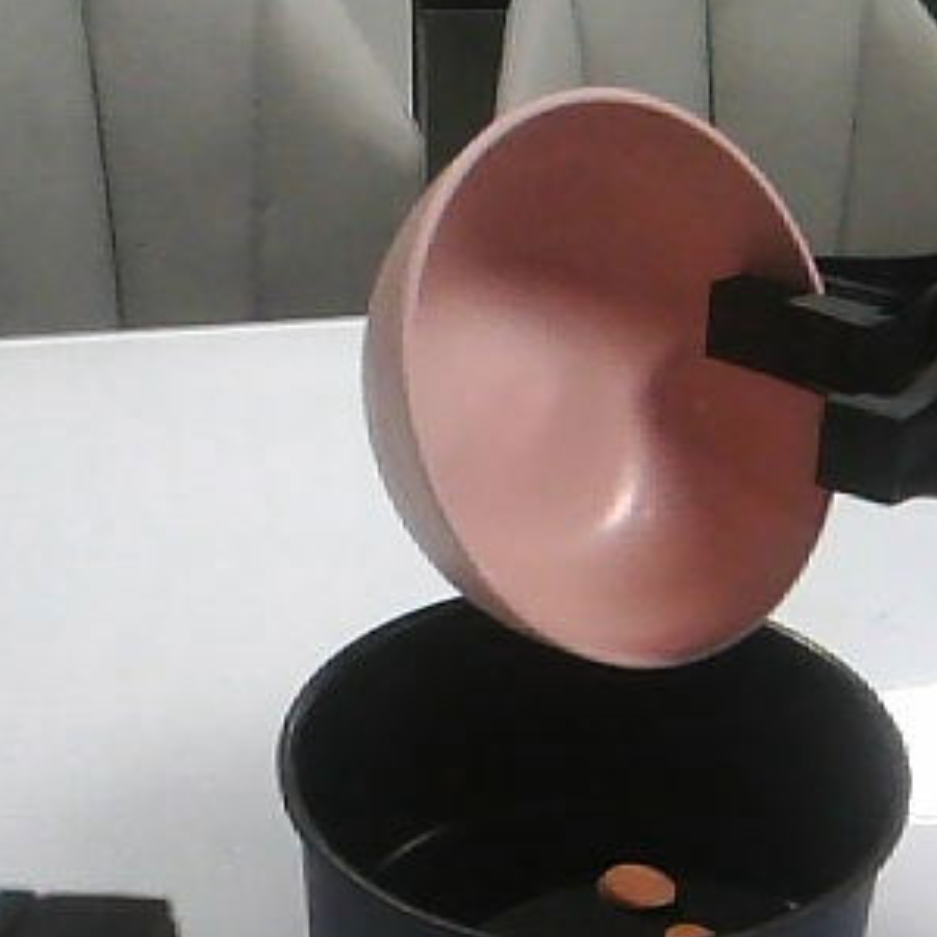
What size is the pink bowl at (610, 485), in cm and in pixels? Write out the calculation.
Real size ≈ 12.8 cm
Opposite edges: (580, 91), (605, 659)
Apparent size = sqrt((605 - 580)^2 + (659 - 91)^2) = 569 px
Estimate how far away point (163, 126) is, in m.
1.280
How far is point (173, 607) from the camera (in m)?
0.630
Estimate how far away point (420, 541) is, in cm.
34.7
